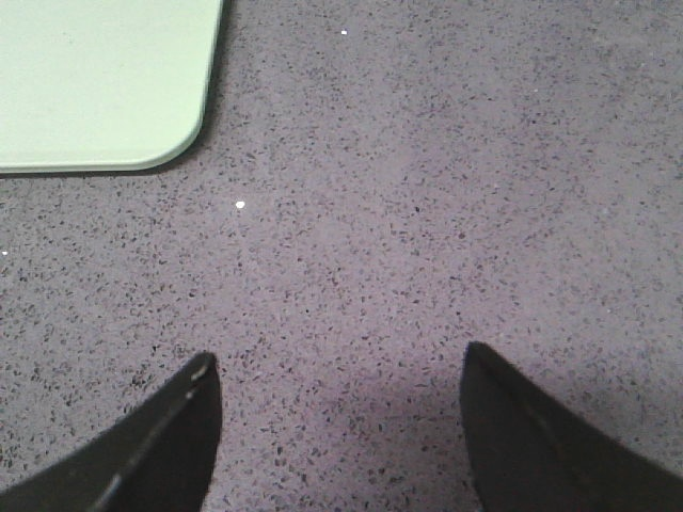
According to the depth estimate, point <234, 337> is 24.6 cm from the camera.
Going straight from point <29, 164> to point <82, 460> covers 26.6 cm.
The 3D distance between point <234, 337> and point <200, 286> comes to 3.3 cm.
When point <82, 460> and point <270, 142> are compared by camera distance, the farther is point <270, 142>.
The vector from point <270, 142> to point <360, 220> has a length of 7.4 cm.
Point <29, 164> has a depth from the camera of 29.1 cm.
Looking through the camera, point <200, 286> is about 26.0 cm away.
